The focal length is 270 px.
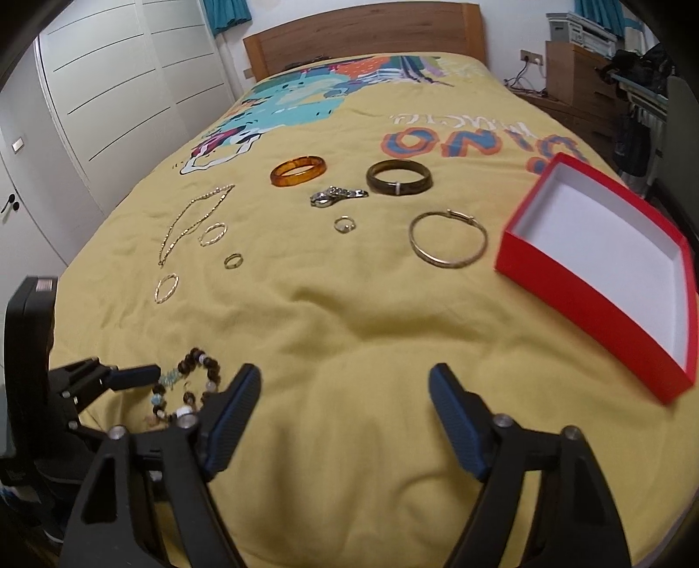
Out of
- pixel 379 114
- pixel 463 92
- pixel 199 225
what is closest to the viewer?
pixel 199 225

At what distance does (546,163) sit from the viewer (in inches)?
9.84

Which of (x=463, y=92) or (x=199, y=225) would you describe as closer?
(x=199, y=225)

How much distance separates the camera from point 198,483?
47 millimetres

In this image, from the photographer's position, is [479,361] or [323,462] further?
[479,361]

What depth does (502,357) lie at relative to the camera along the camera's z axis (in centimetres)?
14.1

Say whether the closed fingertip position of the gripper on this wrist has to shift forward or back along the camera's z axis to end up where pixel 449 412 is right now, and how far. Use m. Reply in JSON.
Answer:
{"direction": "back", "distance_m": 0.042}

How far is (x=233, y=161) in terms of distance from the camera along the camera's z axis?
0.441m

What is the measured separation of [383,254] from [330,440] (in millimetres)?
140

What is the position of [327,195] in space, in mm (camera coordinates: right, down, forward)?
(-20, -108, 279)

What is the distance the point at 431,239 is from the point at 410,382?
0.400 feet

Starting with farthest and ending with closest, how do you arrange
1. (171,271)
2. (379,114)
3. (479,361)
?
(379,114), (171,271), (479,361)

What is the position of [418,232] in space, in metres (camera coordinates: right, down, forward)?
(0.063, -0.053, 0.219)

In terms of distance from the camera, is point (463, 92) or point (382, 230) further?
point (463, 92)

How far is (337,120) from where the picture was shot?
0.482 m

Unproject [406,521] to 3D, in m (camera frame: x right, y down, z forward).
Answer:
(0.030, 0.113, 0.096)

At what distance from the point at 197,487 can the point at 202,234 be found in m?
0.317

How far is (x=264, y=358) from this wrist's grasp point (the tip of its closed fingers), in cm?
6.8

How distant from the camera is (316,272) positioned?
0.207m

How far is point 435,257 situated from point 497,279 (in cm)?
5.1

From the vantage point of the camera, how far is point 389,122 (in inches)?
16.32

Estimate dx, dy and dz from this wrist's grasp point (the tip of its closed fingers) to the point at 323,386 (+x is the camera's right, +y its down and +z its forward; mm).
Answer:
(-14, 20, 27)

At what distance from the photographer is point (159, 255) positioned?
0.990ft

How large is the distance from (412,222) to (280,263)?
12.1 centimetres

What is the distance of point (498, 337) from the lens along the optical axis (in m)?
0.149

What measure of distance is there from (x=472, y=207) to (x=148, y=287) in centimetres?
37.3

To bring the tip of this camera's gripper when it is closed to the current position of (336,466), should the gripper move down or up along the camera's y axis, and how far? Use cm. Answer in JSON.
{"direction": "down", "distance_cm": 5.4}
